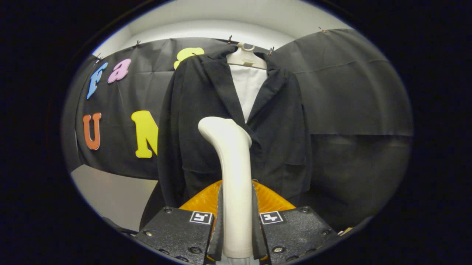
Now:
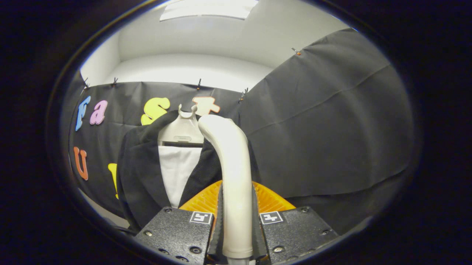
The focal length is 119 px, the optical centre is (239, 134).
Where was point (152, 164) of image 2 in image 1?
[226, 75]
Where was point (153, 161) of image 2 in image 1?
[227, 73]
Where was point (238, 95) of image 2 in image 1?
[266, 50]
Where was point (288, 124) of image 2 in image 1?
[317, 74]
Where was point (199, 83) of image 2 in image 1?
[229, 38]
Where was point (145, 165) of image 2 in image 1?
[219, 75]
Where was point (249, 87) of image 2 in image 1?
[276, 47]
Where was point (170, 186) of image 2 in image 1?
[241, 96]
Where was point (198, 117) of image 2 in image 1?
[255, 52]
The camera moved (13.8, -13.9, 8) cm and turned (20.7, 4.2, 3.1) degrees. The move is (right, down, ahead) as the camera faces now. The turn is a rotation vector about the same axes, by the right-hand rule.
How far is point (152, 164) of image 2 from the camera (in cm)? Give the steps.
In image 1: (226, 75)
Lens distortion: too large to triangulate
Estimated depth ≈ 20.4 cm
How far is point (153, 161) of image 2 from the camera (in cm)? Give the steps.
In image 1: (227, 73)
Lens distortion: too large to triangulate
Estimated depth ≈ 21.1 cm
